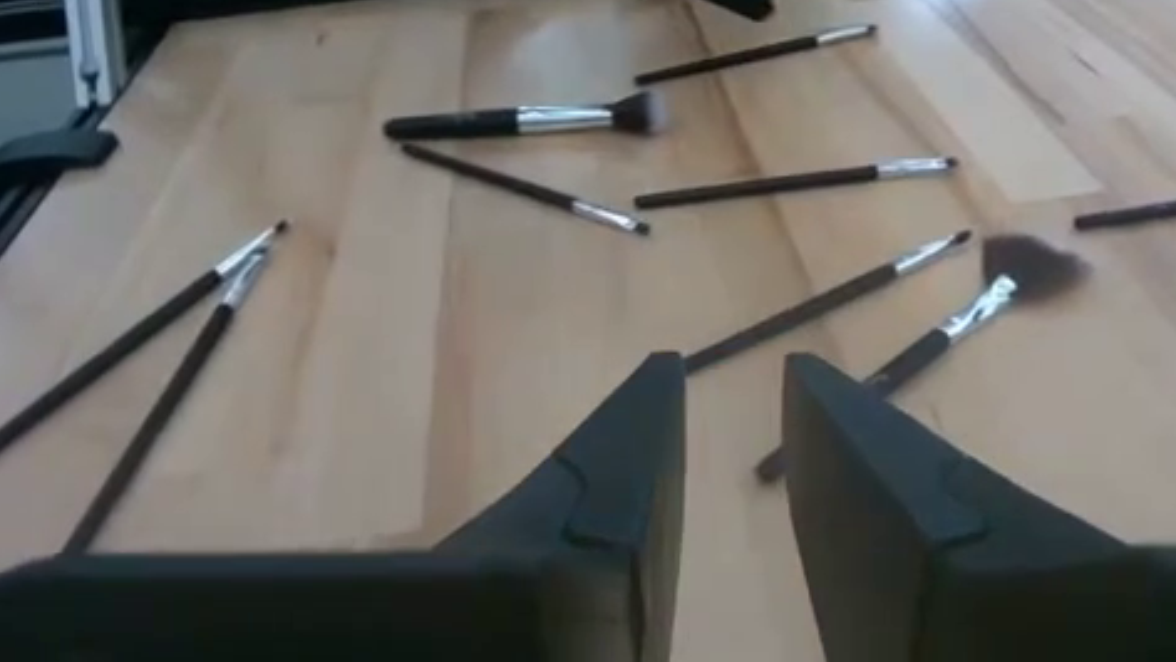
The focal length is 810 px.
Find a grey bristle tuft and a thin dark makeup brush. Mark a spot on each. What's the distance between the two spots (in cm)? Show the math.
Grey bristle tuft: pixel (1043, 269), depth ~ 29.7 cm
Thin dark makeup brush: pixel (209, 281), depth ~ 31.9 cm
Offset in the image plane ~ 32.1 cm
Depth offset = 31.9 - 29.7 = 2.2 cm
Total distance = sqrt(offset in the image plane**2 + depth offset**2) = sqrt(32.1**2 + 2.2**2) = 32.2 cm
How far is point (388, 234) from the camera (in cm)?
34.0
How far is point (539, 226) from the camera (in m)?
0.337
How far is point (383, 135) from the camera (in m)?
0.402
